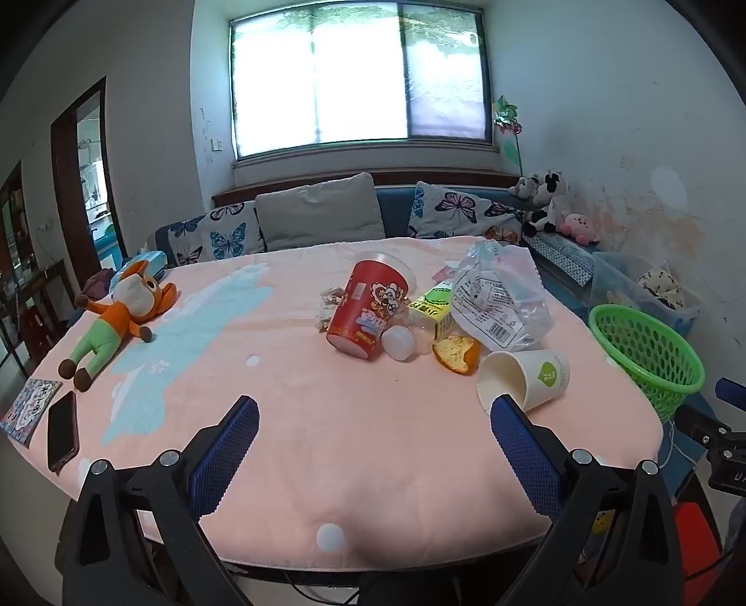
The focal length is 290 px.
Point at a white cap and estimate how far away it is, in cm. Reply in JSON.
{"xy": [400, 343], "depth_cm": 32.5}
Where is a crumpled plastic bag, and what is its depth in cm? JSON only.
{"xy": [501, 299], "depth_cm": 29.2}
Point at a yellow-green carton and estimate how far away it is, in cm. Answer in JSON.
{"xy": [431, 310], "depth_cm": 35.3}
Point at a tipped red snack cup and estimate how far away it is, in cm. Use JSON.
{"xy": [366, 310], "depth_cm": 32.4}
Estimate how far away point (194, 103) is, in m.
1.11
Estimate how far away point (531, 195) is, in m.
1.30
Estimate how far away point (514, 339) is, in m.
0.28
